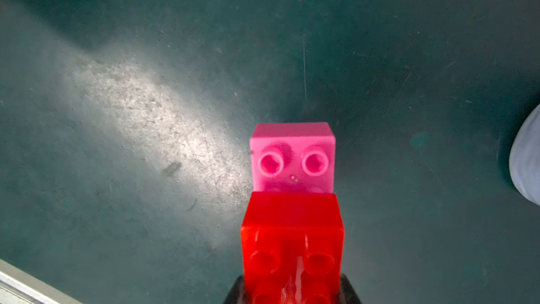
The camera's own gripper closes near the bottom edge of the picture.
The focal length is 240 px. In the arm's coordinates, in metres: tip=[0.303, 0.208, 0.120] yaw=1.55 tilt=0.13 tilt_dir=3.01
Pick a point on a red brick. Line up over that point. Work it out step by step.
Red brick: pixel (291, 269)
Going straight down, the gripper lands at: (283, 291)
Gap right in the picture ≈ 0.003 m
Gap up in the picture ≈ 0.020 m
Picture right, in the arm's axes = (cos(yaw), sin(yaw)) = (cos(1.55), sin(1.55)) = (0.021, 1.000)
Picture up, in the arm's axes = (-sin(yaw), cos(yaw)) = (-1.000, 0.021)
Move = gap right × picture right + gap up × picture up = 0.003 × (0.021, 1.000) + 0.020 × (-1.000, 0.021) = (-0.020, 0.003) m
Target = tip + move = (0.303, 0.208) + (-0.020, 0.003) = (0.283, 0.211) m
Length of the move = √((-0.020)² + 0.003²) = 0.02022 m
Lined up already (within 0.02 m)? 0.02022 ≥ 0.02, so no
